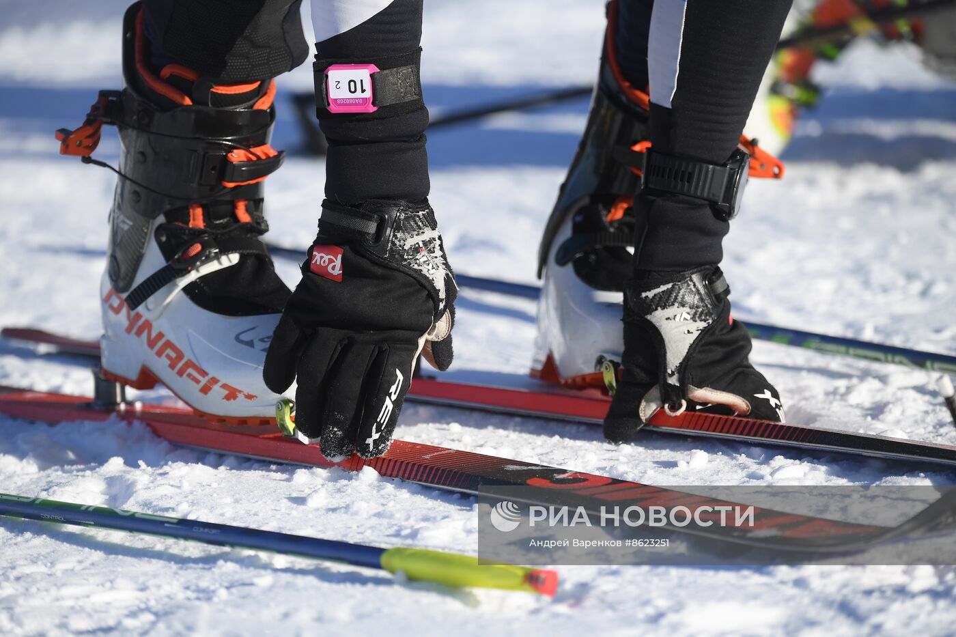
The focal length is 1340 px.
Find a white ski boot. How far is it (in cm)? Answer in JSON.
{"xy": [189, 237], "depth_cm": 105.6}
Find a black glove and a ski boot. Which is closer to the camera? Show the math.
Black glove: pixel (362, 323), depth: about 92.8 cm
Ski boot: pixel (592, 238), depth: about 110.4 cm
Comparison: 92.8 < 110.4
Closer to the camera: black glove
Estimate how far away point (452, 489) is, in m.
0.924
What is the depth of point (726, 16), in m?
0.908
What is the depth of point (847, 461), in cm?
95.1
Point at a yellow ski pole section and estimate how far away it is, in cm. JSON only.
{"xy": [468, 571], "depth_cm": 80.4}
